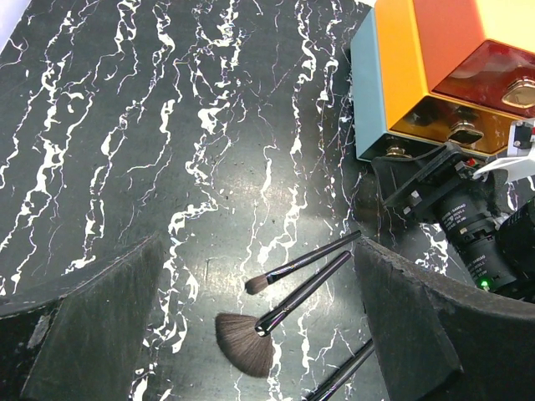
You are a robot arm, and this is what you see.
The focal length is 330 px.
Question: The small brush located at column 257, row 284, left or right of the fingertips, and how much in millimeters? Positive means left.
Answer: +4

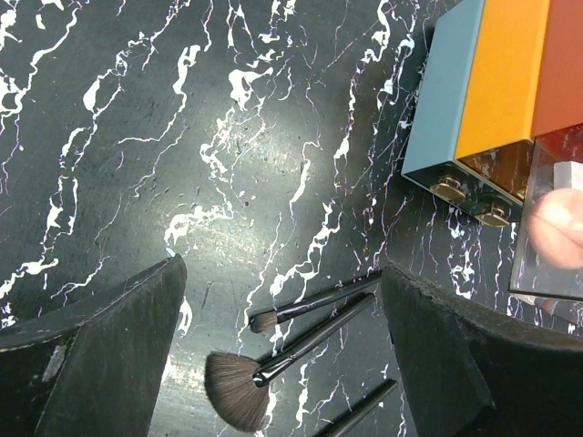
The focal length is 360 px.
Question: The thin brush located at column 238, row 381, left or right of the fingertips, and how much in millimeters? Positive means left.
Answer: +38

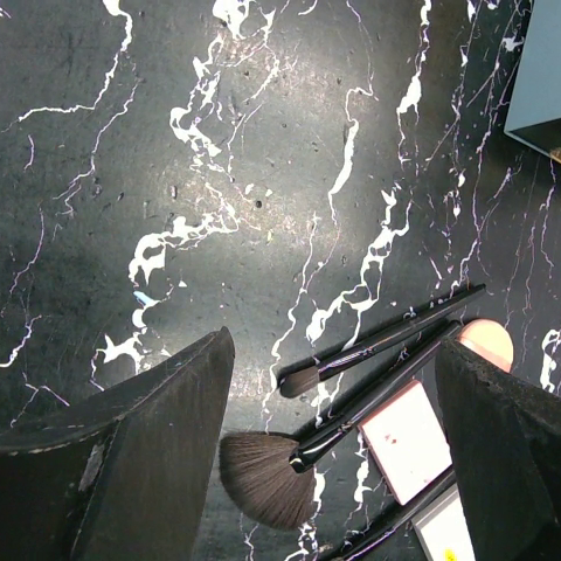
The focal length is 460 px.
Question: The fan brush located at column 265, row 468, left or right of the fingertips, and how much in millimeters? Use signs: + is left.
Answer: +40

